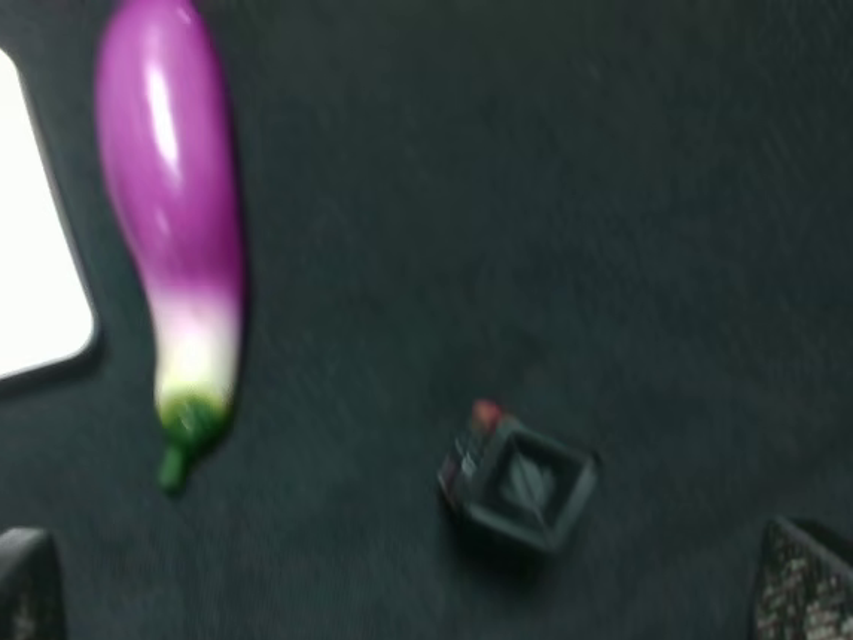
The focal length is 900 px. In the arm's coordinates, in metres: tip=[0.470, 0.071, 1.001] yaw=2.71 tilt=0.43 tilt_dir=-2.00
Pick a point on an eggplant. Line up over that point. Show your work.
Eggplant: at (163, 118)
Spot straight below the gripper: (363, 448)
Gap right in the picture ≈ -0.077 m
Gap up in the picture ≈ 0.126 m
Picture right, in the arm's axes = (cos(yaw), sin(yaw)) = (cos(2.71), sin(2.71)) = (-0.908, 0.418)
Picture up, in the arm's axes = (-sin(yaw), cos(yaw)) = (-0.418, -0.908)
Move = gap right × picture right + gap up × picture up = -0.077 × (-0.908, 0.418) + 0.126 × (-0.418, -0.908) = (0.017, -0.147) m
Target = tip + move = (0.470, 0.071) + (0.017, -0.147) = (0.487, -0.076) m
Distance to move = √(0.017² + (-0.147)²) = 0.148 m
Lined up before the move (within 0.02 m)? 0.148 ≥ 0.02, so no
